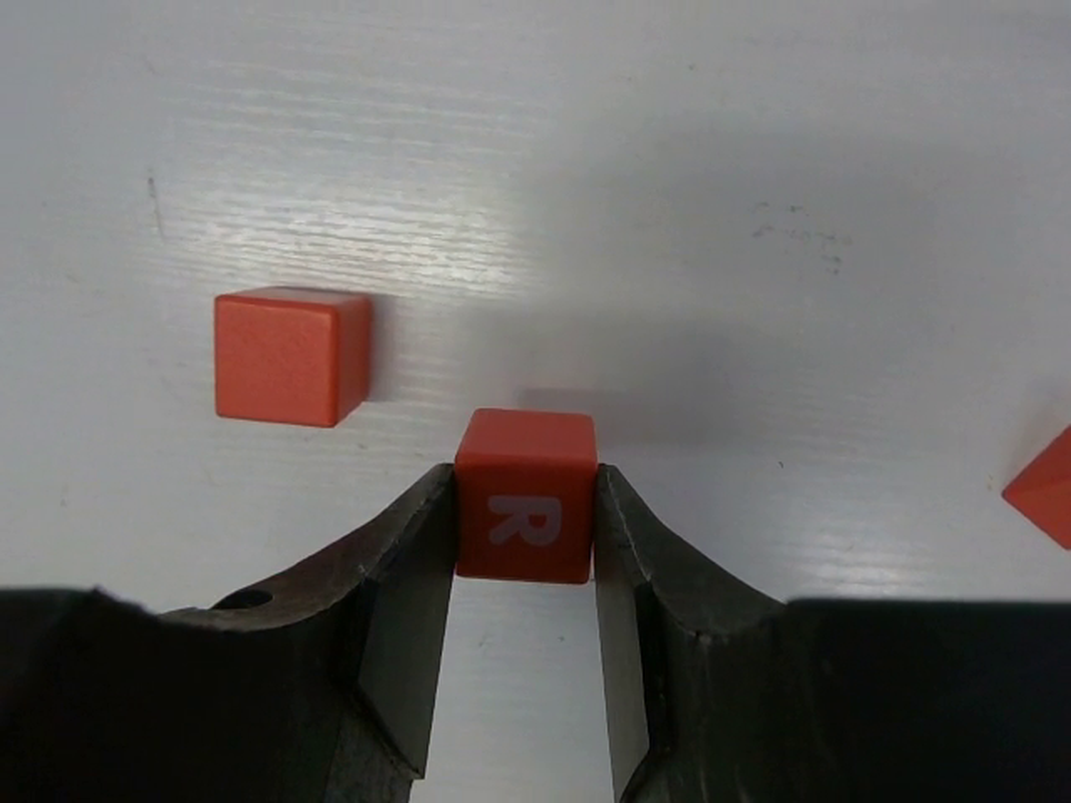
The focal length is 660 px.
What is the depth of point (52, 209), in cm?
17.4
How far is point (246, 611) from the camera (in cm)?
6.8
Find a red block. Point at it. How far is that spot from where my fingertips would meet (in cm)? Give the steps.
Where the fingertips would meet: at (524, 481), depth ≈ 14.9 cm
Red block: at (526, 467), depth ≈ 13.5 cm
Forward = object depth − fingertip depth = 13.5 − 14.9 = -1.4 cm
Right of the fingertips ≈ 0.1 cm
Down from the fingertips ≈ -0.5 cm
Total distance = √(forward² + right² + down²) = √((-1.4)² + 0.1² + (-0.5)²) = 1.5 cm
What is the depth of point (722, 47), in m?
0.165
